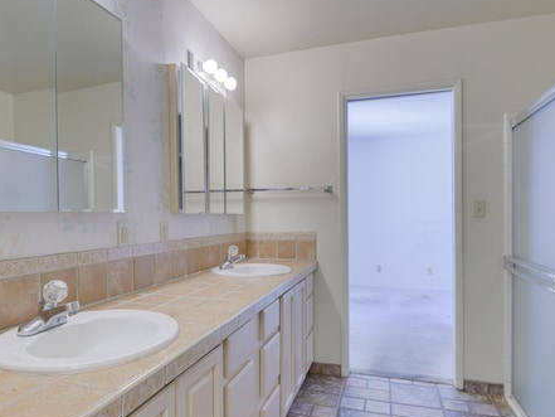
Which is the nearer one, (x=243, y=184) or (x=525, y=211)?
(x=525, y=211)

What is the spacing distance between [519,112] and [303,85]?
1325 millimetres

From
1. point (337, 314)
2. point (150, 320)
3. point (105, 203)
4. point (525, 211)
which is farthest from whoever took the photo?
point (337, 314)

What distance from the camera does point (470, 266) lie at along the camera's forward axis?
2.35 meters

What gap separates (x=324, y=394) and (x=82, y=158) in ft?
6.35

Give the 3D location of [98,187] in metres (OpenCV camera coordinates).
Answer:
(-0.65, -0.08, 1.31)

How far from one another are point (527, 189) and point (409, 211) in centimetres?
373

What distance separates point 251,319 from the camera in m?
1.33

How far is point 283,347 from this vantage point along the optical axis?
1788 mm

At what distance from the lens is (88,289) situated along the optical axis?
125 cm

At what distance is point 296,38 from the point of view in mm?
2466

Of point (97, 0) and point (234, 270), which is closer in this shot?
point (97, 0)

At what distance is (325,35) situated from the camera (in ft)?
8.03

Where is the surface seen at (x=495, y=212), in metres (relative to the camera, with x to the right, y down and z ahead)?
(1.33, 0.03, 2.33)

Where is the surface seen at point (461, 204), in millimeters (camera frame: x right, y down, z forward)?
(1138, -19, 2361)

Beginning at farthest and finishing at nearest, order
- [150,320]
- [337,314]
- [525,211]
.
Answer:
[337,314] > [525,211] > [150,320]

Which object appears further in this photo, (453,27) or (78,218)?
(453,27)

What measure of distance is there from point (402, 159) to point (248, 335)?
5.00 m

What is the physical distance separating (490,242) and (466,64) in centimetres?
111

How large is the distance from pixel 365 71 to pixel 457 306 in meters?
1.64

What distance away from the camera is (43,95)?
3.67 ft

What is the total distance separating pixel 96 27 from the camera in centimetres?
132

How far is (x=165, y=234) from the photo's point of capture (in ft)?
5.62
